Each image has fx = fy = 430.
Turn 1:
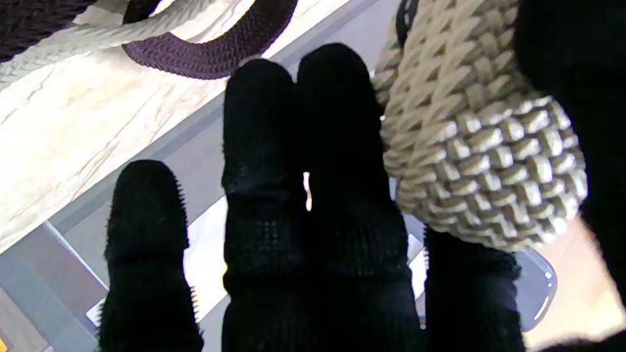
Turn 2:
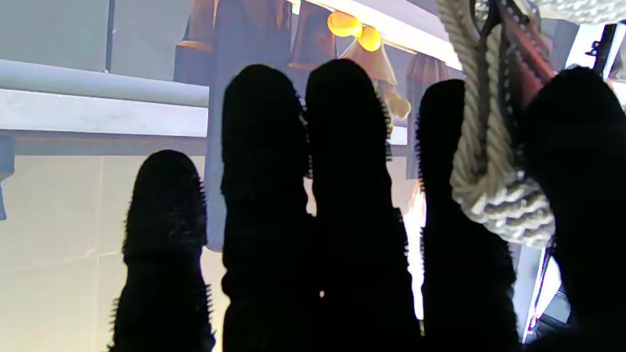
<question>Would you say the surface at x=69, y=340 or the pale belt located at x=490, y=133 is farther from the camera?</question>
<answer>the surface at x=69, y=340</answer>
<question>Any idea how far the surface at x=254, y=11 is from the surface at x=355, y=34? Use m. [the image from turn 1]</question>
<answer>approximately 0.234 m</answer>
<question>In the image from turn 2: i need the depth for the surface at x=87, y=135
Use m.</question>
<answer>approximately 0.329 m</answer>
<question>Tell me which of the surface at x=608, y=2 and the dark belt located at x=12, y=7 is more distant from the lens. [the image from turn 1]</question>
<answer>the dark belt located at x=12, y=7</answer>
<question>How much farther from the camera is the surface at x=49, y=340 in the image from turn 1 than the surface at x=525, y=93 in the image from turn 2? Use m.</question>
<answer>0.270 m</answer>
